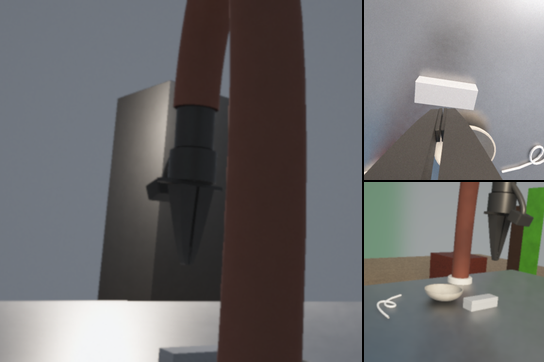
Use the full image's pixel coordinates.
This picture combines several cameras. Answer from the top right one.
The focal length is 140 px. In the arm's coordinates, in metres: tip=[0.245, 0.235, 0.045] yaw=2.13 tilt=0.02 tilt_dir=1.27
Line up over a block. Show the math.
Block: at (445, 93)
Going straight down, the gripper lands at: (448, 68)
Gap right in the picture ≈ -0.006 m
Gap up in the picture ≈ -0.030 m
Picture right, in the arm's axes = (cos(yaw), sin(yaw)) = (cos(2.13), sin(2.13)) = (-0.531, 0.848)
Picture up, in the arm's axes = (-sin(yaw), cos(yaw)) = (-0.848, -0.531)
Move = gap right × picture right + gap up × picture up = -0.006 × (-0.531, 0.848) + (-0.030) × (-0.848, -0.531) = (0.029, 0.011) m
Target = tip + move = (0.245, 0.235) + (0.029, 0.011) = (0.274, 0.246) m
Length of the move = √(0.029² + 0.011²) = 0.031 m
Already lined up (within 0.02 m)? 0.031 ≥ 0.02, so no
